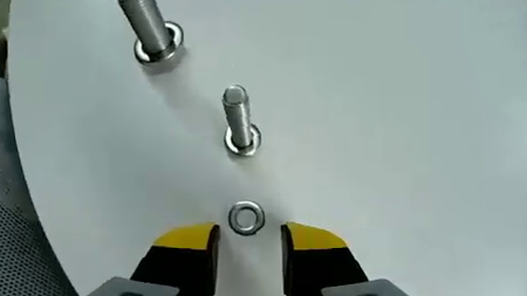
will need to grip the washer near x=246, y=217, how wide is it
[A] 9.3 centimetres
[B] 1.0 centimetres
[C] 4.4 centimetres
[D] 2.1 centimetres
D
how far apart the table near x=409, y=70 and the washer near x=246, y=217
[A] 10.0 centimetres
[B] 16.3 centimetres
B
please estimate depth for the washer near x=246, y=217
[A] 8.5 centimetres
[B] 3.7 centimetres
[C] 12.9 centimetres
[D] 5.6 centimetres
C
